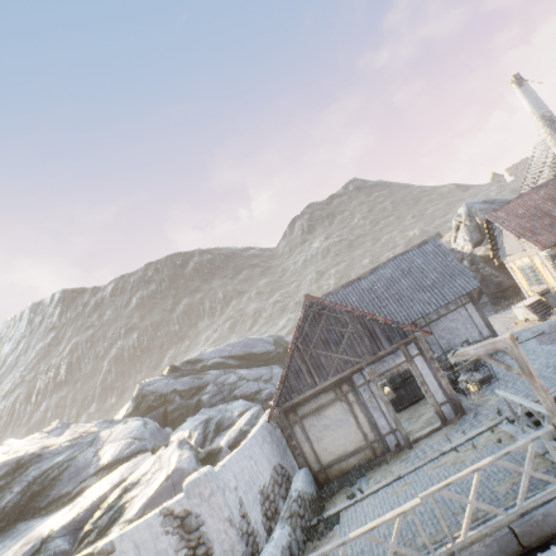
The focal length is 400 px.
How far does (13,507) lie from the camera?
19.6 metres

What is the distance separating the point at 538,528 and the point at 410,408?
9.80 m

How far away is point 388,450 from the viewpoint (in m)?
14.3

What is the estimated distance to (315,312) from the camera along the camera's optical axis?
577 inches

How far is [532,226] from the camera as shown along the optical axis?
799 inches

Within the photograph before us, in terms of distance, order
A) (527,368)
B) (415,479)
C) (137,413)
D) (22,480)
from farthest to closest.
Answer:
(137,413), (22,480), (415,479), (527,368)

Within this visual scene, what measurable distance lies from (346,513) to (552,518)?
18.6 ft

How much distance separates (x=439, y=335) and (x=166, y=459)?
42.8 ft

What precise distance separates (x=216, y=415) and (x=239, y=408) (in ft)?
4.79

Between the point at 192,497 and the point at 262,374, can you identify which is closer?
the point at 192,497

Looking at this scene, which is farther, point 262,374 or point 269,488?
point 262,374

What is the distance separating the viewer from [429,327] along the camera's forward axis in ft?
64.1

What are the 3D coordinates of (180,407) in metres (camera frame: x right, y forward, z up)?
(-6.97, 30.48, -9.10)

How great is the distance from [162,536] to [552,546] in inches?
314

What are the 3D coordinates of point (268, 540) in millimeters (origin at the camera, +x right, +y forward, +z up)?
(-218, 11218, -6645)

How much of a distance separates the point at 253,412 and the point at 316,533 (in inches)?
473

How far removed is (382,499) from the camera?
11.8 metres

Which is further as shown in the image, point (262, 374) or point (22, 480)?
point (262, 374)

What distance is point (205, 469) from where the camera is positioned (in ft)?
34.1

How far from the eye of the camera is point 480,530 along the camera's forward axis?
323 inches

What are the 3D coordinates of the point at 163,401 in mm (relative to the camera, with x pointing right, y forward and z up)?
(-8390, 31368, -8901)

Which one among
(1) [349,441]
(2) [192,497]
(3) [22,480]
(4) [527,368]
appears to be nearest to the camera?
(4) [527,368]

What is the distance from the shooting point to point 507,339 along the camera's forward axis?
8.40 metres
